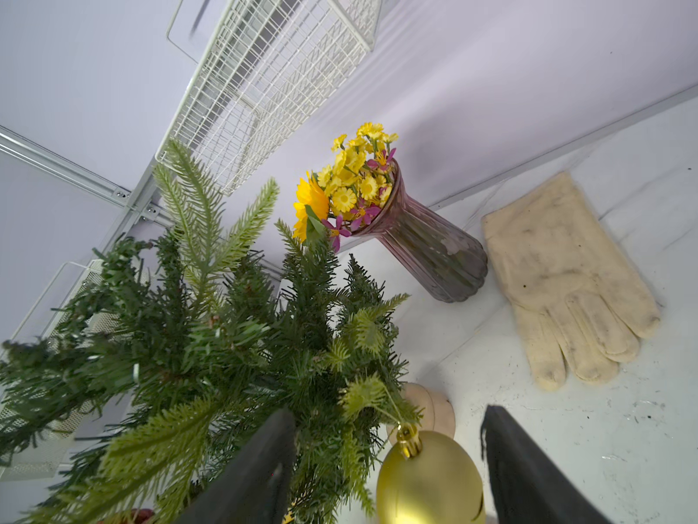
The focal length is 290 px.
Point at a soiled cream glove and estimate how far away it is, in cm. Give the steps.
Position in the image: (575, 290)
Edges: (515, 201), (615, 375)
Size in the image = sqrt((615 - 515)**2 + (375 - 201)**2) = 201 px
Physical size ~ 24.0 cm
Depth = focal length * physical size / size in the image = 290 * 24.0 / 201 = 34.6 cm
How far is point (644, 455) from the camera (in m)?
0.255
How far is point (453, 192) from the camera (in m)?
0.566
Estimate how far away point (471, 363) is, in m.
0.393
